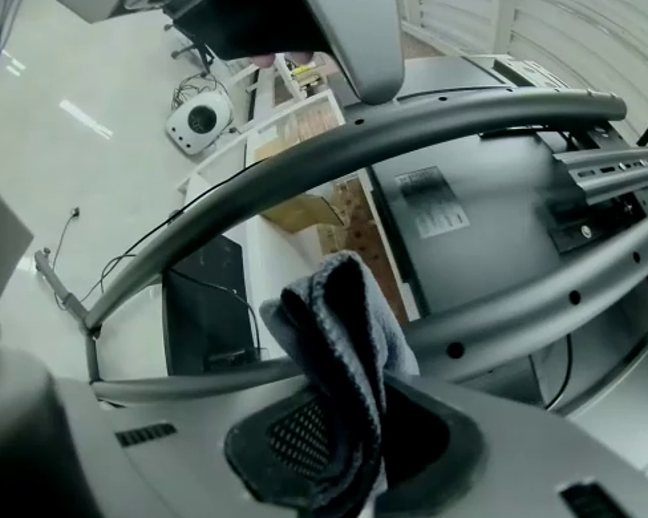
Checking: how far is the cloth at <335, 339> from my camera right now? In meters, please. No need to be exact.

Depth: 0.08m.

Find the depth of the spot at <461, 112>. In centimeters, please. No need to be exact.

About 14cm from the camera.

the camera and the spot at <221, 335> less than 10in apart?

No

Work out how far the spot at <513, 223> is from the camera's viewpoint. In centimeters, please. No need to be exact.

About 17cm from the camera.

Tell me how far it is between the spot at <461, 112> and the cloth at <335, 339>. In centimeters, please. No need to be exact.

Best guess: 23cm.

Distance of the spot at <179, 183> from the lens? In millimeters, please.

Maybe 1089mm.

